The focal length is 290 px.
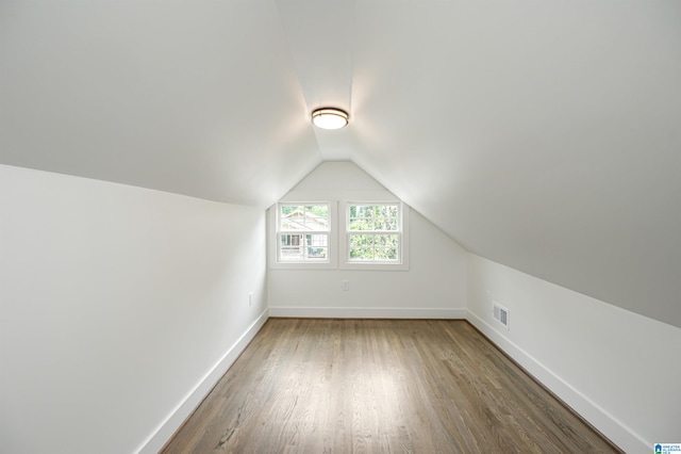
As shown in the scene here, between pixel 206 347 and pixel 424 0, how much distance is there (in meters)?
2.54

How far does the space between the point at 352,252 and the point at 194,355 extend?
2.43 m

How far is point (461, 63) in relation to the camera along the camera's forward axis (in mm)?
903

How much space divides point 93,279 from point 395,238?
342 cm

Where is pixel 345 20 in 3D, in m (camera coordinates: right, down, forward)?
(0.02, -0.78, 1.10)

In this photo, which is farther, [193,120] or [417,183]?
[417,183]

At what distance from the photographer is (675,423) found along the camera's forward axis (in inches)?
57.8

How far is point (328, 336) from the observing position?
3.43m

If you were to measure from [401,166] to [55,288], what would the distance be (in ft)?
6.96

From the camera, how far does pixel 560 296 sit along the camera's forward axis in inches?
88.0

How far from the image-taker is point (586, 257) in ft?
4.66

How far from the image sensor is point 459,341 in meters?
3.30

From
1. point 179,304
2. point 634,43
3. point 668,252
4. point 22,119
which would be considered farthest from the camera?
point 179,304

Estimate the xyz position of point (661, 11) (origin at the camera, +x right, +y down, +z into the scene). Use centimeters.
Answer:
(55, -37, 50)

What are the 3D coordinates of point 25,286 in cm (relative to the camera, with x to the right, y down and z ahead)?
(-110, 21, 102)

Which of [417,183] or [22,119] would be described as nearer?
[22,119]

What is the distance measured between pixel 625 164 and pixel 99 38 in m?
1.39

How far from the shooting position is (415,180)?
7.89 ft

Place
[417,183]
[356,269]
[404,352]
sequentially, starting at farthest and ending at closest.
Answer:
[356,269]
[404,352]
[417,183]

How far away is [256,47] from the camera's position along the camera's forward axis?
109 centimetres

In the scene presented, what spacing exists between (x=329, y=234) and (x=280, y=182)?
3.76 feet

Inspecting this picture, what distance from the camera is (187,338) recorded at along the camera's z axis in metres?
2.04

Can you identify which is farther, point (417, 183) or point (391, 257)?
point (391, 257)
